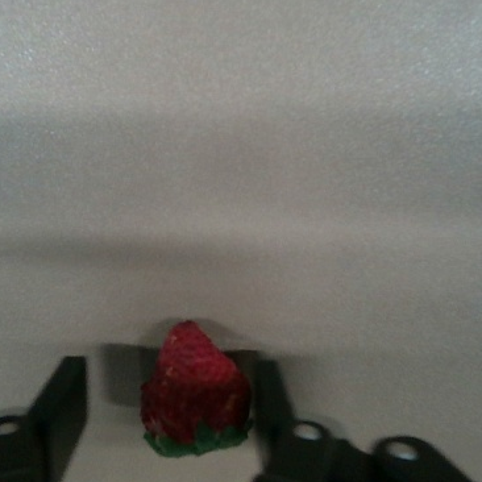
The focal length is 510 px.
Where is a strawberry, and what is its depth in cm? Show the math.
Location: (195, 397)
Edge pixels: (196, 323), (196, 453)
Size in the image = 453 - 323 = 130 px
True size: about 3.5 cm
Depth = focal length * true size / size in the image = 510 * 3.5 / 130 = 13.7 cm
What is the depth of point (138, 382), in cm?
16.2
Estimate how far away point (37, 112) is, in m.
0.148
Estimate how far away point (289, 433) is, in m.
0.115
